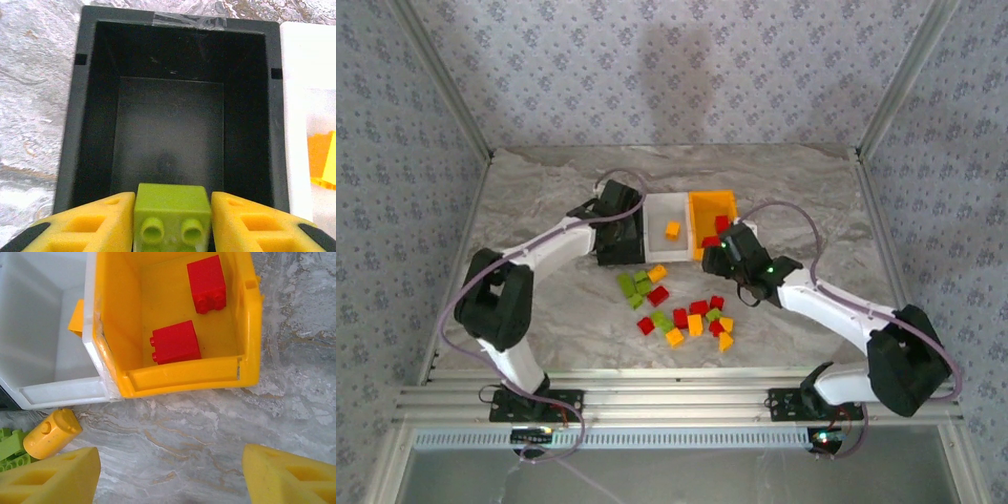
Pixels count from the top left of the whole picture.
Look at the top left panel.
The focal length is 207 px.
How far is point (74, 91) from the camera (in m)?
0.110
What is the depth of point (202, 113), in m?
0.191
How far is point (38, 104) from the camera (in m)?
0.186
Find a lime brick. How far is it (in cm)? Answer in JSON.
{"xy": [170, 200], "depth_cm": 8.4}
